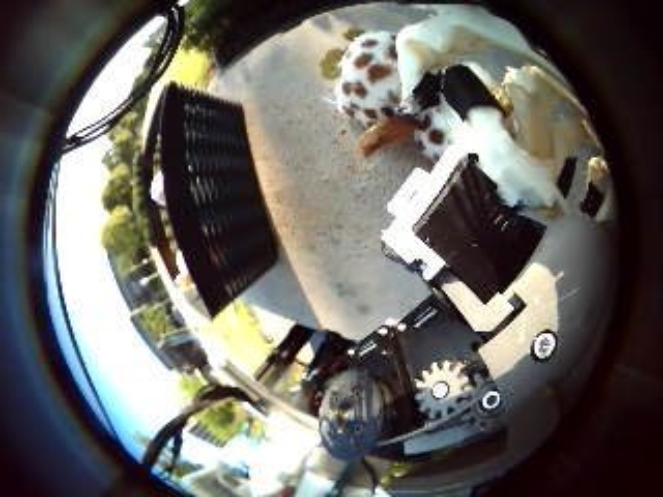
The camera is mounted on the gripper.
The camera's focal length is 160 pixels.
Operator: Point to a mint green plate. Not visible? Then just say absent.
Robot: absent
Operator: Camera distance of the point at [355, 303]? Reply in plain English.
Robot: Maybe 240 millimeters.
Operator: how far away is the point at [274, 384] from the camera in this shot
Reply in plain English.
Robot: Looks like 297 millimeters.
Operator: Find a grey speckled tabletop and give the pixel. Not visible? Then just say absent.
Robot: [322, 224]
